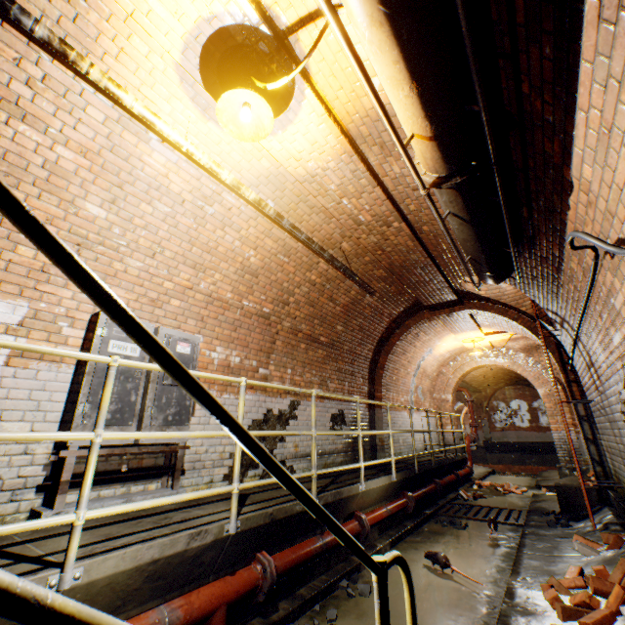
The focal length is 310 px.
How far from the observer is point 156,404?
3.51m

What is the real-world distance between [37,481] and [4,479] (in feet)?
0.80

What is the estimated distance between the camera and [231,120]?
2.80m

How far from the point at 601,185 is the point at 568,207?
67cm

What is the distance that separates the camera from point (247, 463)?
4.73 metres

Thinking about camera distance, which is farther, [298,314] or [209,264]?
[298,314]

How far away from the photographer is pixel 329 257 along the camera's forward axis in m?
4.99

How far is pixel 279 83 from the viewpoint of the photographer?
2463 mm

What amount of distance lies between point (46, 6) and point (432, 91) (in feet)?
9.63

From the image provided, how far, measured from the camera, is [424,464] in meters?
7.20

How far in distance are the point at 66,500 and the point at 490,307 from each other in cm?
845

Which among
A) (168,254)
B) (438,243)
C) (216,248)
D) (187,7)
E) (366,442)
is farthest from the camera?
(366,442)

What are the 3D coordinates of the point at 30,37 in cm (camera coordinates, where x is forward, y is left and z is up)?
(244, 220, 215)

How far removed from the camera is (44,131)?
281cm

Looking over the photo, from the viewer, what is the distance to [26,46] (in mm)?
2463

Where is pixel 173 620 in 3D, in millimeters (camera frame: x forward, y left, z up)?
(2234, 995, -2203)

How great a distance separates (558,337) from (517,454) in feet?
64.9

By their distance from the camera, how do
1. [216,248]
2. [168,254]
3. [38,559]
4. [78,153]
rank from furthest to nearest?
[216,248], [168,254], [78,153], [38,559]

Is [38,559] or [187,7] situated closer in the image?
[38,559]

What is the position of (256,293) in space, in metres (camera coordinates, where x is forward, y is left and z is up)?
(5.15, 0.93, 0.31)

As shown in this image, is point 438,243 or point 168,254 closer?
point 168,254

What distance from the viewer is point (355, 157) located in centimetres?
369

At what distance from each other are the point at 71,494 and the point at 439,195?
4.43 metres
